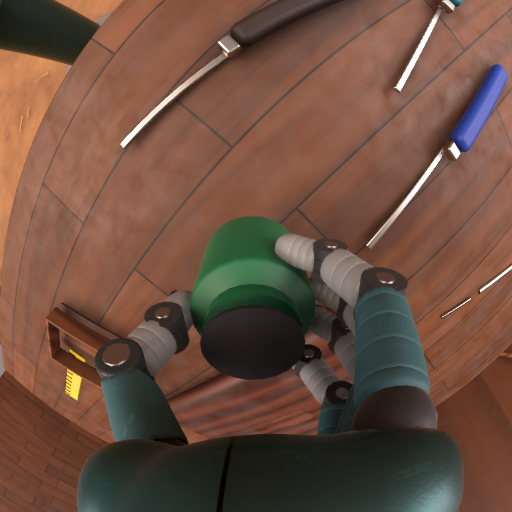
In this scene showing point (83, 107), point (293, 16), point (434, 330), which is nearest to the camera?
point (293, 16)

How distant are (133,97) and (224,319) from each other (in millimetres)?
215

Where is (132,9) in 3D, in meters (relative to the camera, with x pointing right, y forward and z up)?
(-0.121, 0.134, 0.241)

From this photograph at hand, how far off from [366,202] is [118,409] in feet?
0.80

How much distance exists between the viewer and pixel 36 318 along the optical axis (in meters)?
0.30

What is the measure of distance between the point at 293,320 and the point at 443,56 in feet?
0.99

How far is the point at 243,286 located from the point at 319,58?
0.667 feet

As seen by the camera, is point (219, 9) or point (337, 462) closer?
point (337, 462)

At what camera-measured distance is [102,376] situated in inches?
3.09

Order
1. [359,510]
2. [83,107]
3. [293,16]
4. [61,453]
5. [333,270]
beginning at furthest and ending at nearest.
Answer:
1. [61,453]
2. [83,107]
3. [293,16]
4. [333,270]
5. [359,510]

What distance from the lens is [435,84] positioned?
162 millimetres

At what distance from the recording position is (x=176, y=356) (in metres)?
0.31

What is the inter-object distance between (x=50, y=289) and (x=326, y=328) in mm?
367

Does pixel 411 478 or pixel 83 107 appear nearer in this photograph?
pixel 411 478

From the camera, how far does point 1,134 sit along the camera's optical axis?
29.01 inches

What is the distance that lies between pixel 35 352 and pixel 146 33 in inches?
22.79

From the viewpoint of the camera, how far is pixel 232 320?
9.9 centimetres

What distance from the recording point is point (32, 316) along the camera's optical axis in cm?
30.0

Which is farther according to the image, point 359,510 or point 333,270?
point 333,270

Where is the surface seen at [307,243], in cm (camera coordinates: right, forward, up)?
(2.4, 11.2, 0.6)

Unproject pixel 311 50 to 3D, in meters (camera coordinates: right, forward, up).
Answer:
(0.048, 0.161, 0.179)

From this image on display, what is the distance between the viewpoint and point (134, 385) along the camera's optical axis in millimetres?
74

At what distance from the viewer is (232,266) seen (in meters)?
0.11
